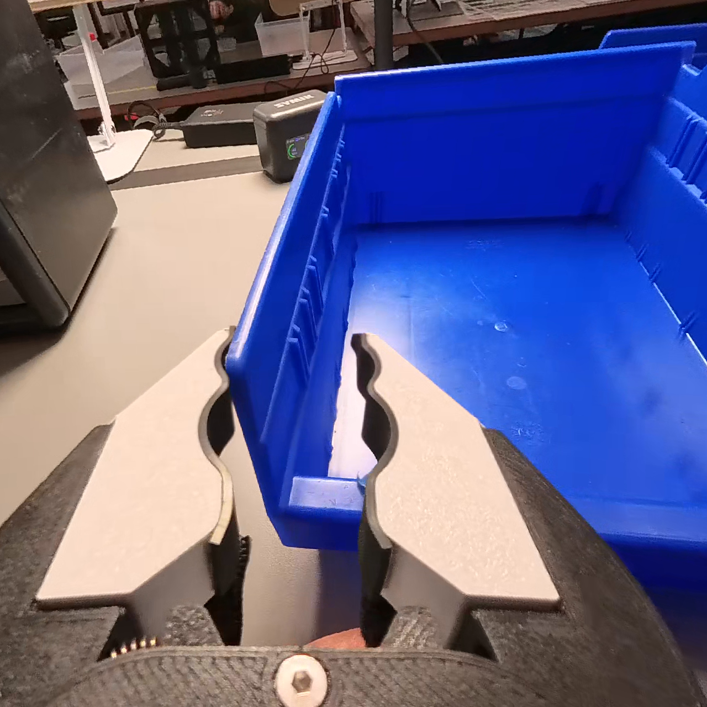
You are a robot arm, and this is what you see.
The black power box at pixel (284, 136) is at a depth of 42 cm.
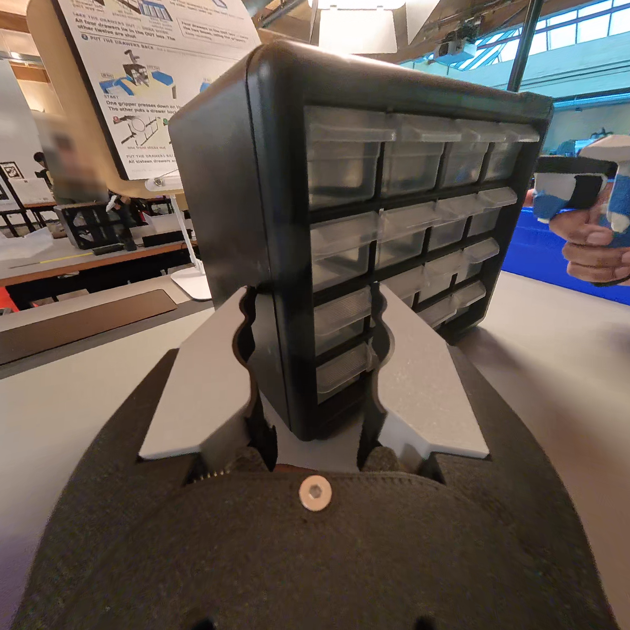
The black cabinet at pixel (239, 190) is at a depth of 13 cm.
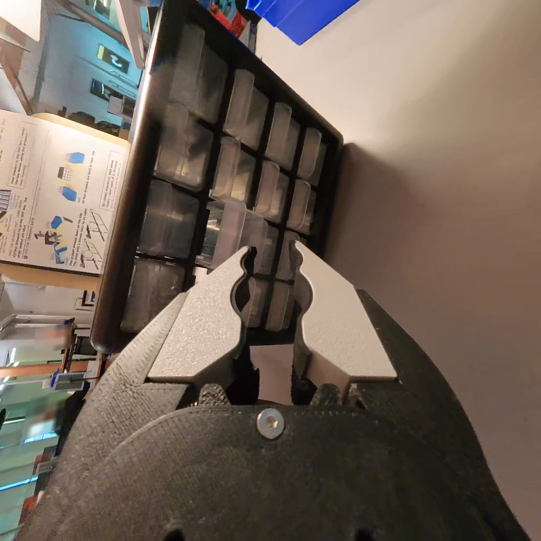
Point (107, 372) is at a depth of 6 cm.
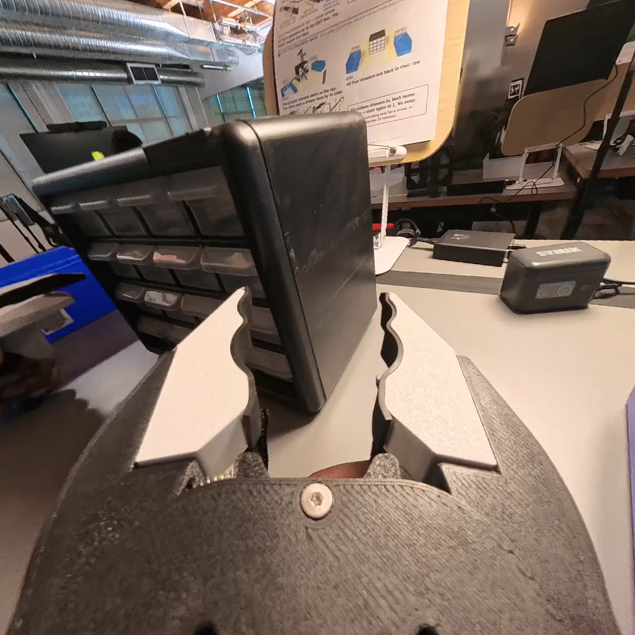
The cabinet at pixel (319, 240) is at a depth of 19 cm.
